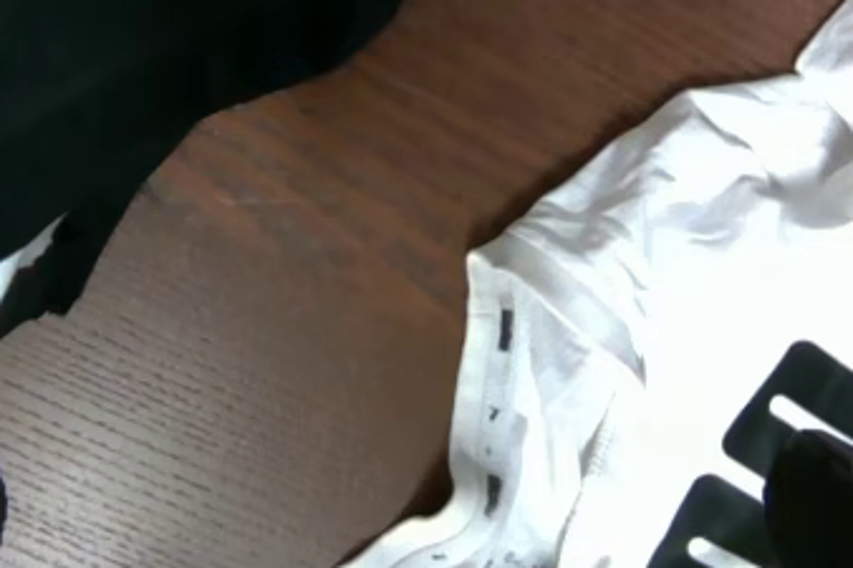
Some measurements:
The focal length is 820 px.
Query: Would a 10 centimetres advance of the TCP along its approach vector fall short of the white strip label @ x=495, y=395? Yes or no?
Result: yes
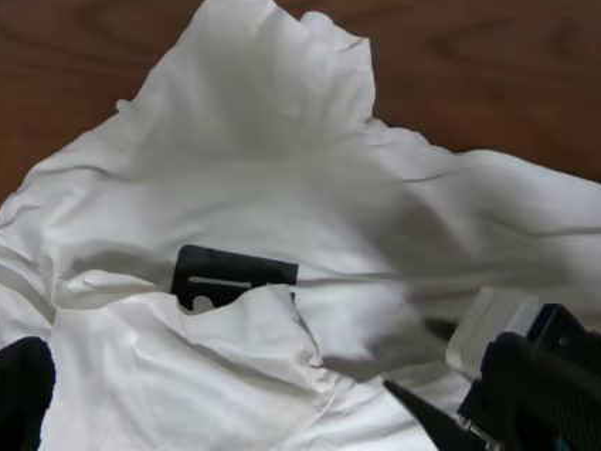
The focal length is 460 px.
Query: Would a 10 centimetres advance of the TCP along its approach vector fall short of the shirt @ x=267, y=141? Yes or no?
Result: yes
